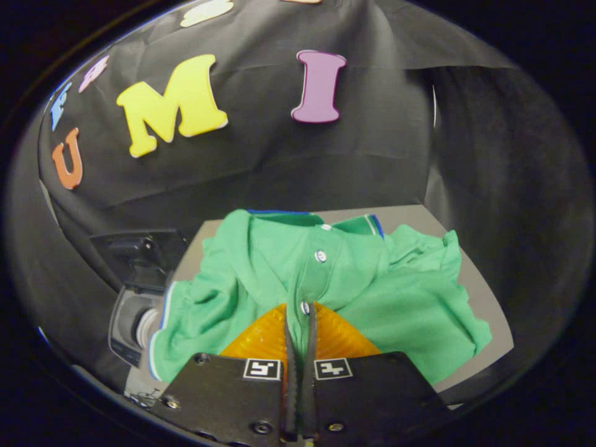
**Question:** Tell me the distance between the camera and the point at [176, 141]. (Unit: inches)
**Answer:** 18.5 inches from the camera.

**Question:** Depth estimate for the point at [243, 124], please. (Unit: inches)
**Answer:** 18.5 inches from the camera.

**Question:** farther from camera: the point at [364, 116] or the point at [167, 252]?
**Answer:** The point at [364, 116] lies farther out.

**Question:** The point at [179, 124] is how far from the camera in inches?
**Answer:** Somewhere near 17.1 inches.

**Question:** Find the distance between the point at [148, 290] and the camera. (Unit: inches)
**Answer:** Maybe 16.4 inches.

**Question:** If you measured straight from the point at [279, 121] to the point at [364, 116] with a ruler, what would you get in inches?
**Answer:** I'd say 9.5 inches.

